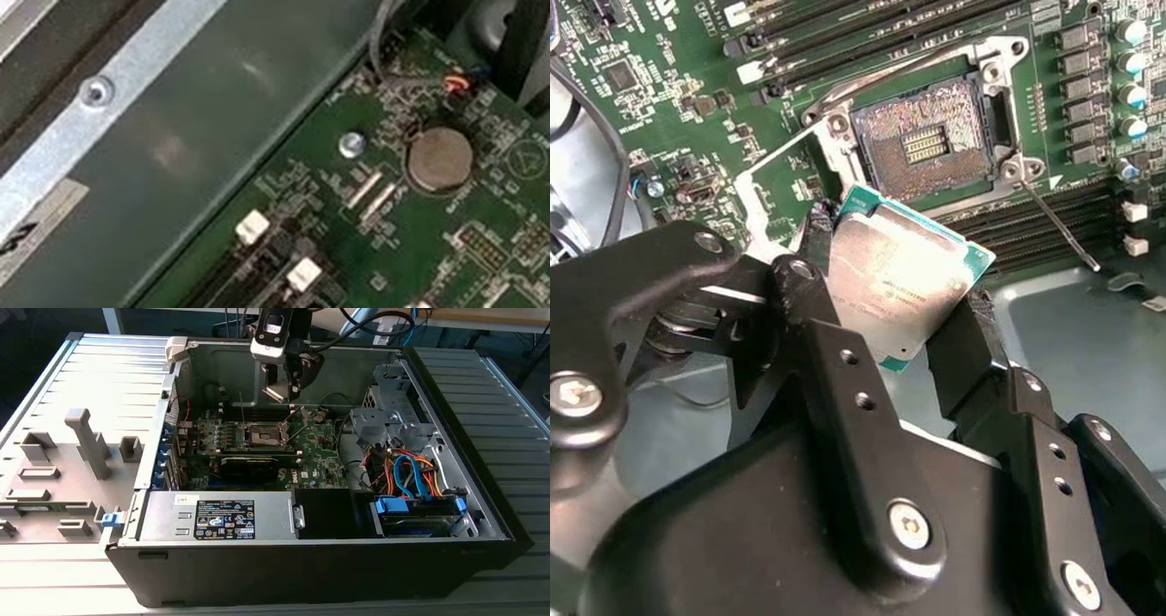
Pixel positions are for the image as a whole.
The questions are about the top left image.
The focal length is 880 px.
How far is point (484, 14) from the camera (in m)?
0.294
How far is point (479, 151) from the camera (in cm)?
27.5
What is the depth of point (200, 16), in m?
0.129
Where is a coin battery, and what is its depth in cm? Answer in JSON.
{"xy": [438, 158], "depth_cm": 26.9}
